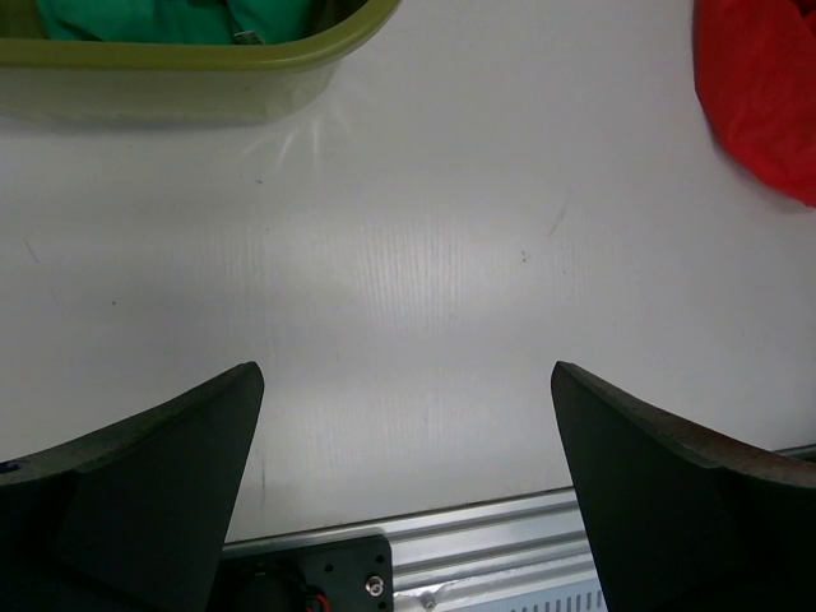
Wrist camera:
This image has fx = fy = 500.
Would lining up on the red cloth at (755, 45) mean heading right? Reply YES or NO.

YES

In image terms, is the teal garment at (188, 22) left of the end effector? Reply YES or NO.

YES

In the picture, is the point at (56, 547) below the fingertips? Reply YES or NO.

YES.

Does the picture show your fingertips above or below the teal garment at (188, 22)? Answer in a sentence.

The fingertips appear below the teal garment at (188, 22) in the picture.

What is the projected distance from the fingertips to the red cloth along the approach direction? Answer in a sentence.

The forward distance from the fingertips along the tool axis to the red cloth is 33.6 centimetres.

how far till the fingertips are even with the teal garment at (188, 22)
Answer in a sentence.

The along-axis distance from the fingertips to the teal garment at (188, 22) works out to 25.4 centimetres.

